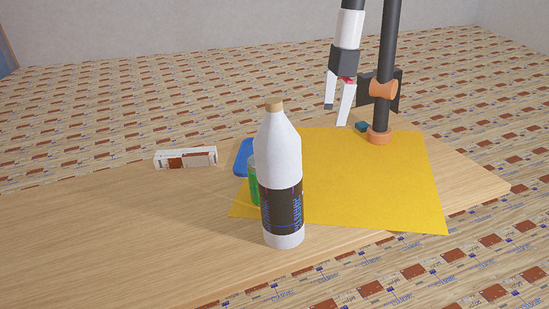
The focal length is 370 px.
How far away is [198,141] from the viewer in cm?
244.2

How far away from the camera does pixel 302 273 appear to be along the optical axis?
4.810 ft

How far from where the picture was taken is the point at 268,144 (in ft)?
2.068

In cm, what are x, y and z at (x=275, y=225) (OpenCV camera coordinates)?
(0.2, 14.0, 72.1)

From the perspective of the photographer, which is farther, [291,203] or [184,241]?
[184,241]

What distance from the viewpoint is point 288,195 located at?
0.680m

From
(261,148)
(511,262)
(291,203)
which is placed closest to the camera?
(261,148)

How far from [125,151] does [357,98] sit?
152.0cm

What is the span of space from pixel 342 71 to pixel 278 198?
27.3cm

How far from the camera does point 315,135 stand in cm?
113.9

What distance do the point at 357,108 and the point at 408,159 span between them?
345 mm

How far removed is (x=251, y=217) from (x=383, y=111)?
1.568ft

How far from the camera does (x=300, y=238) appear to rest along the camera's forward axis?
0.758 metres

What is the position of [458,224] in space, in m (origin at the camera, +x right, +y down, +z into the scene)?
(0.817, 0.309, 1.635)

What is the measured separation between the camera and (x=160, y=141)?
8.136ft

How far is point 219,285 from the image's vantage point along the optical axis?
69.0 centimetres

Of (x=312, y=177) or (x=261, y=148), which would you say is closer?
(x=261, y=148)

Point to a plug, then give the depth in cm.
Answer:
(362, 126), 112.8 cm

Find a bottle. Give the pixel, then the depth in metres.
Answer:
(279, 178), 0.657 metres

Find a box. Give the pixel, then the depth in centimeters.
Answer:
[185,157], 102.1 centimeters
